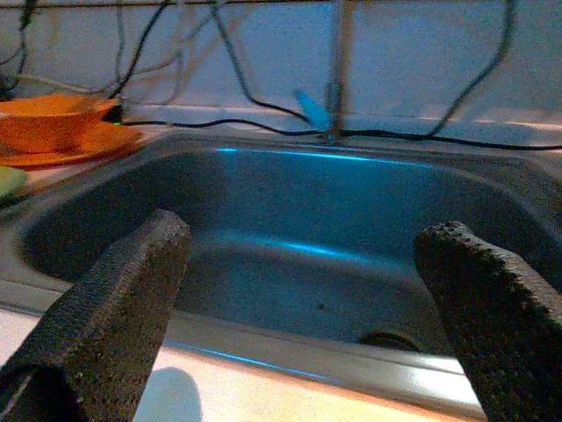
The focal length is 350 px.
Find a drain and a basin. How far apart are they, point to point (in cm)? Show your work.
Drain: at (379, 338), depth ~ 41.6 cm
Basin: at (303, 286), depth ~ 48.5 cm
Gap in the image plane ~ 9.9 cm
Depth gap = 48.5 - 41.6 = 6.9 cm
Straight-line distance = sqrt(gap in the image plane**2 + depth gap**2) = sqrt(9.9**2 + 6.9**2) = 12.1 cm
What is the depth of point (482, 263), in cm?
7.5
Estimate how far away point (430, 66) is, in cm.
48.5
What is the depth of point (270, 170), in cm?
51.0
